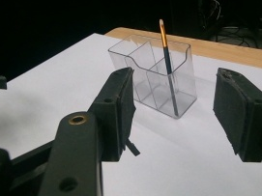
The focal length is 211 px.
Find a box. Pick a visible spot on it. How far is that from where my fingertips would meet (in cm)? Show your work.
Where the fingertips would meet: pixel (174, 92), depth ≈ 11.2 cm
Box: pixel (152, 77), depth ≈ 30.1 cm
Ahead = object depth - fingertip depth = 30.1 - 11.2 = 18.9 cm
Right of the fingertips ≈ -1.7 cm
Down from the fingertips ≈ -1.0 cm
Total distance = sqrt(ahead^2 + right^2 + down^2) = sqrt(18.9^2 + (-1.7)^2 + (-1.0)^2) = 19.0 cm
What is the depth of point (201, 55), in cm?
50.4
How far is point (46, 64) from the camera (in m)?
0.594
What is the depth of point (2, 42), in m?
0.928
